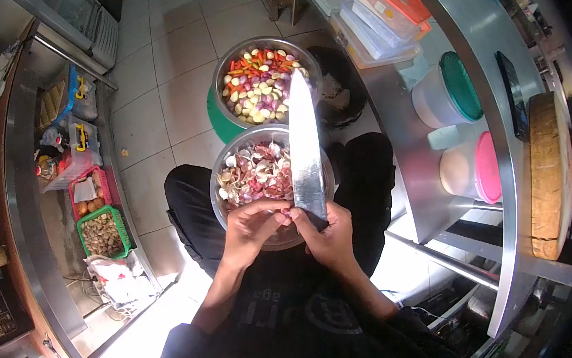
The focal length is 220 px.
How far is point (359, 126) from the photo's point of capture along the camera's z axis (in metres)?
1.181

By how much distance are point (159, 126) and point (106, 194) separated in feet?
1.626

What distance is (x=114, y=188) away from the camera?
84.4 centimetres

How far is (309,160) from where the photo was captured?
29.8 cm

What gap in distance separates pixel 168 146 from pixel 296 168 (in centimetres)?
101.2

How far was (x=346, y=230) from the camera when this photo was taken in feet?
1.059

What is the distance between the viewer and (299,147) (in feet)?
0.956

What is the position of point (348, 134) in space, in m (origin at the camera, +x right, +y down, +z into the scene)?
(0.350, -0.243, 1.151)

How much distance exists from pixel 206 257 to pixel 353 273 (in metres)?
0.354

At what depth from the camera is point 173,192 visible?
1.799ft

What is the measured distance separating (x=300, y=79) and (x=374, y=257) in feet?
1.481

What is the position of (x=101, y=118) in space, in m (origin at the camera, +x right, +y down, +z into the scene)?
(-1.137, -0.364, 0.919)

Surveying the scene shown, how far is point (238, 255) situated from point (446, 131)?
0.954 m

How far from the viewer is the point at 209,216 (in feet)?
1.762

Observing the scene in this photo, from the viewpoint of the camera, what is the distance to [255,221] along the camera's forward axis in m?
0.381

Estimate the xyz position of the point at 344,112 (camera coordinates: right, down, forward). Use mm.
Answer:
(271, -303, 932)

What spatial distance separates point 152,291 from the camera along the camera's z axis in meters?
0.794
